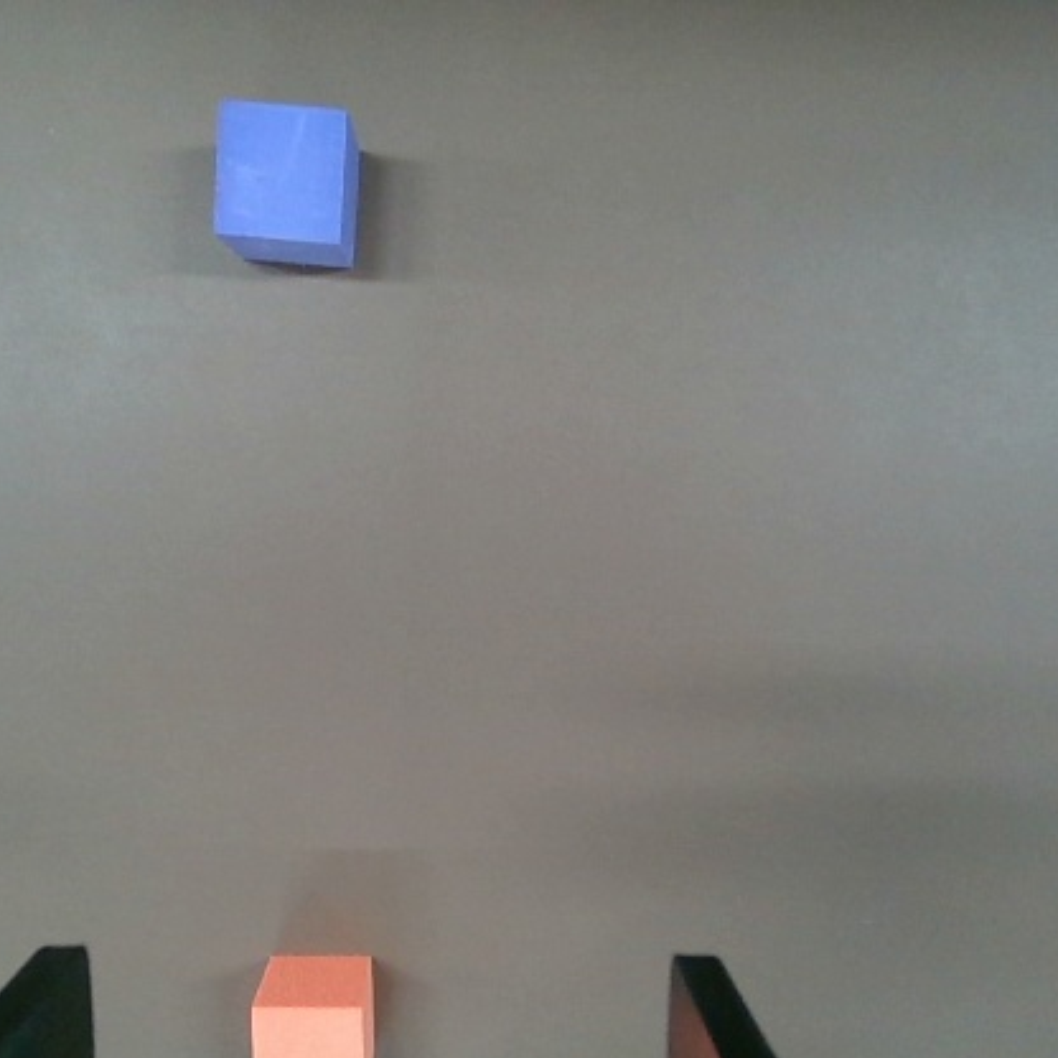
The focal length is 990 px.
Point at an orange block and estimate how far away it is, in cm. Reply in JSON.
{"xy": [314, 1033], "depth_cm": 52.8}
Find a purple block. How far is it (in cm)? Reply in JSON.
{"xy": [288, 181], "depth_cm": 45.9}
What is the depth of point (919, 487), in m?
0.542
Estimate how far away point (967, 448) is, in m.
0.539
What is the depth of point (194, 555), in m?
0.543
